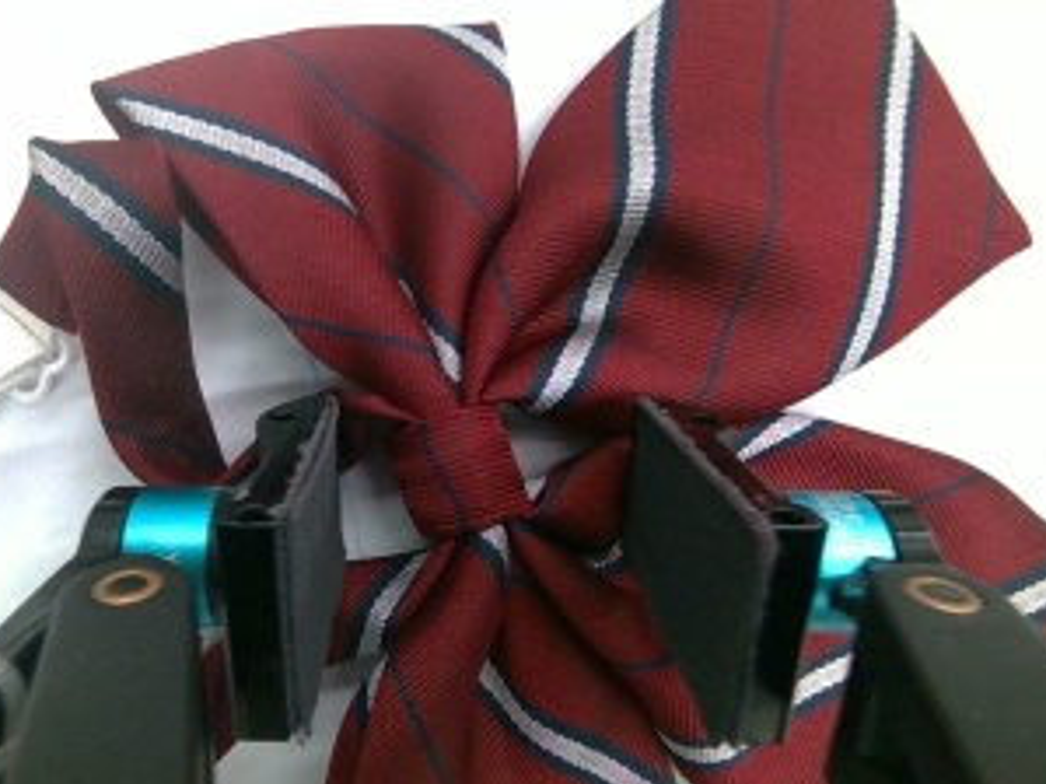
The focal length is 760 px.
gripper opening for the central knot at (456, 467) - 15mm
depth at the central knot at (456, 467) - 97mm
